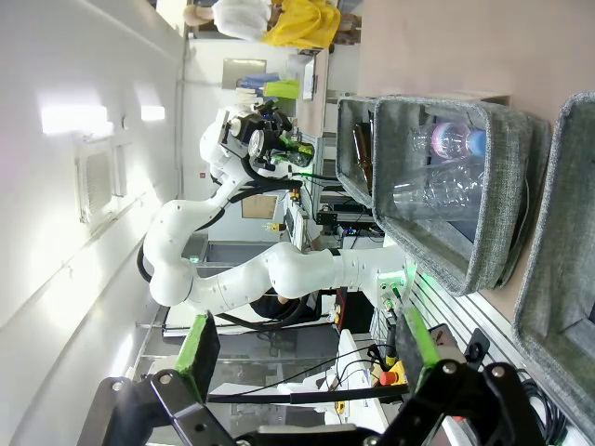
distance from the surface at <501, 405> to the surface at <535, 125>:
33 cm
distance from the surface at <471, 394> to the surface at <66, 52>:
296 cm
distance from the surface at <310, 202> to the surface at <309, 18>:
132 cm
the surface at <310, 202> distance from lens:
240 cm
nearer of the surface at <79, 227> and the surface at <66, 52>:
the surface at <66, 52>
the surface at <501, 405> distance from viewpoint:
7 cm
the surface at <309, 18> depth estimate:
198 cm
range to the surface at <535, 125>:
28 cm
